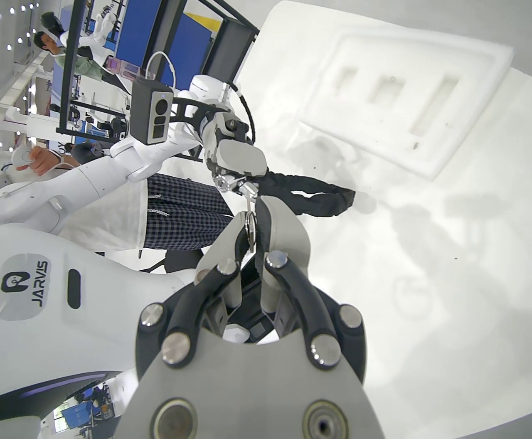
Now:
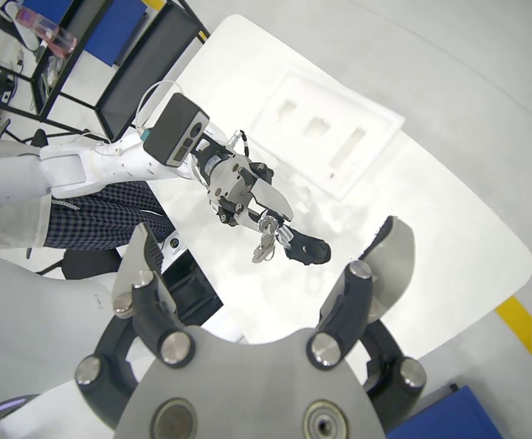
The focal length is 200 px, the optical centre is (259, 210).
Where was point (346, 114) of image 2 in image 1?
[426, 61]
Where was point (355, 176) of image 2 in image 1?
[451, 140]
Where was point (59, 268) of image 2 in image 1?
[162, 266]
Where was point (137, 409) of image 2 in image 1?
on the gripper
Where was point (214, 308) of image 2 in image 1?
hidden
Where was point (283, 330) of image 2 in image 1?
hidden
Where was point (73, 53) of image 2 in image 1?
hidden
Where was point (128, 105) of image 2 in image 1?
hidden
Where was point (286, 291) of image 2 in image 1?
[361, 298]
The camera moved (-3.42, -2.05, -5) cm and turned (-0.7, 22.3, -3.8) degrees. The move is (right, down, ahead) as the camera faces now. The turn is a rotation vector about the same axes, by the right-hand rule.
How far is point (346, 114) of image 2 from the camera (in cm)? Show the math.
Match in image 1: (426, 61)
Lens distortion: too large to triangulate
Estimated depth ≈ 42.8 cm
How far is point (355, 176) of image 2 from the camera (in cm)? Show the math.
Match in image 1: (451, 140)
Lens distortion: too large to triangulate
Estimated depth ≈ 41.1 cm
